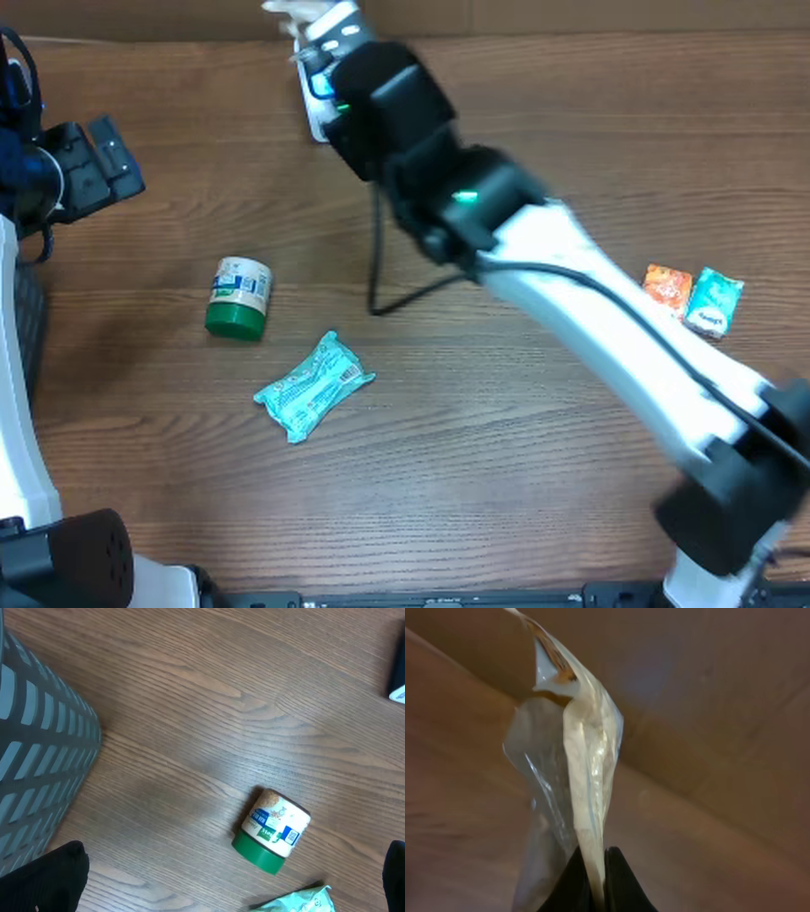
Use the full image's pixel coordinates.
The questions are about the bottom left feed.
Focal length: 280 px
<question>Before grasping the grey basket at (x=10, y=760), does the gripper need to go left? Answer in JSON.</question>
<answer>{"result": true}</answer>
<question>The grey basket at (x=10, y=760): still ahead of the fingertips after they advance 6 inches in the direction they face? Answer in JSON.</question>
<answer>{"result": false}</answer>
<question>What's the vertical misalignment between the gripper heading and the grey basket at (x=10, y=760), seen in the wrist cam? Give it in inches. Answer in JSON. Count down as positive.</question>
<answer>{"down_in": -0.2}</answer>
